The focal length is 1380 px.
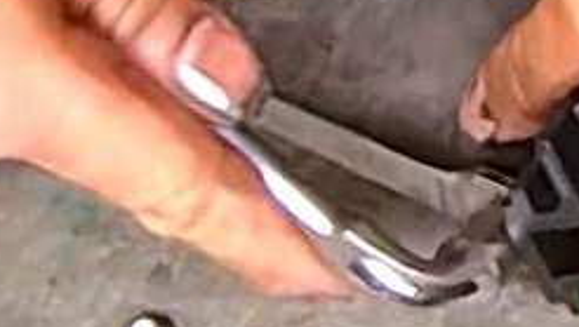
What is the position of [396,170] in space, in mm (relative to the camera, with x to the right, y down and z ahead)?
(24, 2, 304)

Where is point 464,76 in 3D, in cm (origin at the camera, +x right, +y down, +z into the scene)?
(4.4, -2.2, 34.6)

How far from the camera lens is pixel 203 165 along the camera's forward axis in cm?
24.4

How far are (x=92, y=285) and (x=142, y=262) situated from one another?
1.3 cm

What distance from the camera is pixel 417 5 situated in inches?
13.97

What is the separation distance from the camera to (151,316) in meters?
0.314

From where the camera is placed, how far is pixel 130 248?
0.328 metres

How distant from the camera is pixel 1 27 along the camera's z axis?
220 mm

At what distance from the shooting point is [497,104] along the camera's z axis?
286 millimetres

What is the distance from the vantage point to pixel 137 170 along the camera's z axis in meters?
0.239

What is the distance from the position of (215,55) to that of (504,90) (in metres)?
0.064

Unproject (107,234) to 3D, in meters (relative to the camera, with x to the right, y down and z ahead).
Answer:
(-0.043, 0.017, 0.332)

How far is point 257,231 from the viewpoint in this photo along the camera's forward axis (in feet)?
0.840

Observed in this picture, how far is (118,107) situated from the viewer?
23.4 centimetres
